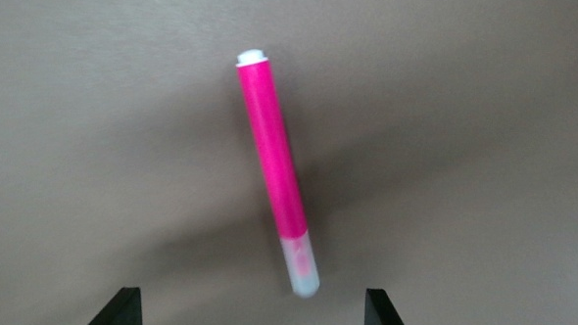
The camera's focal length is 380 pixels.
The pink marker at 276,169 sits 57 mm from the gripper's fingertips.
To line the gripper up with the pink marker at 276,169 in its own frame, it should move 10 mm right and 53 mm up.
